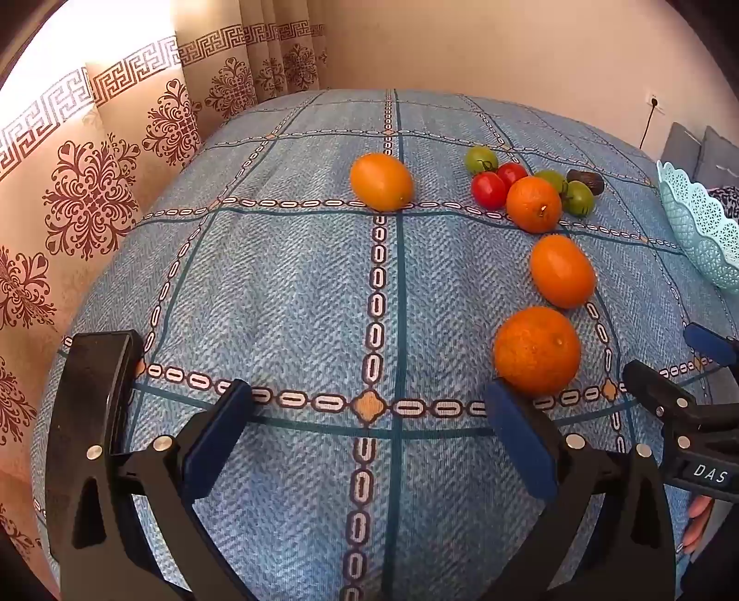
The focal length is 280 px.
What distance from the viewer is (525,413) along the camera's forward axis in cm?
7.8

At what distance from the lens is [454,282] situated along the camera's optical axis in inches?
5.53

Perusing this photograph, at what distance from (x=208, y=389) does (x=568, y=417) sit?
0.165 m

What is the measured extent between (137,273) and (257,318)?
0.116 metres

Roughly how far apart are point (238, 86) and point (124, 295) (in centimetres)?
46.9

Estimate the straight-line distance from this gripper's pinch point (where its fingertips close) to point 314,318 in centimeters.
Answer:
3.7

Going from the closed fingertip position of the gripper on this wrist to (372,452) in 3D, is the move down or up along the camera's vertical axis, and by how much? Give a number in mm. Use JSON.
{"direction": "down", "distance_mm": 21}

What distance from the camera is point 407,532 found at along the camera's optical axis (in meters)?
0.076

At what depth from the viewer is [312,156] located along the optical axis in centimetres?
22.5

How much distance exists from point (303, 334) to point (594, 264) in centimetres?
19.4

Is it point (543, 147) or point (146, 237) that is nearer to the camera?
point (146, 237)

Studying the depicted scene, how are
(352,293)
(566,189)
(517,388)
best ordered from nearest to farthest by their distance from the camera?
(517,388) → (352,293) → (566,189)

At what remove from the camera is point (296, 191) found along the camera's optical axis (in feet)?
0.643

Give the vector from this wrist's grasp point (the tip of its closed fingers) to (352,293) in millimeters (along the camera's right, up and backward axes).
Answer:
(-6, 40, -9)

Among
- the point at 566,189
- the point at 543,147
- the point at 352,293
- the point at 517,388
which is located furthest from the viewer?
the point at 543,147

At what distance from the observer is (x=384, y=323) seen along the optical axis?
0.129 m

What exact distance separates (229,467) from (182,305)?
3.66 inches

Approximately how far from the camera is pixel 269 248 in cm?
16.2

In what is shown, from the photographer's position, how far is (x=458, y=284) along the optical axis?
0.459 ft

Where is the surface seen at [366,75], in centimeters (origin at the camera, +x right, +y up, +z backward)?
(0.3, 89.0, -84.9)

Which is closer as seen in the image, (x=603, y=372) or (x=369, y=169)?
(x=603, y=372)

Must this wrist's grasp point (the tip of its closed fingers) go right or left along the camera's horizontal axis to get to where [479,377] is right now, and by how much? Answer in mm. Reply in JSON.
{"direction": "right", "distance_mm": 49}

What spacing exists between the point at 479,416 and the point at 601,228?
20.2 centimetres

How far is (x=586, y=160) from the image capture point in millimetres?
246

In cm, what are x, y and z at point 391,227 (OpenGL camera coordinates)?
(1.6, 4.6, -16.6)

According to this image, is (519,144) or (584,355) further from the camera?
(519,144)

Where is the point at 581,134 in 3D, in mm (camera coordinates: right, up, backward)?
(371, 290, -316)
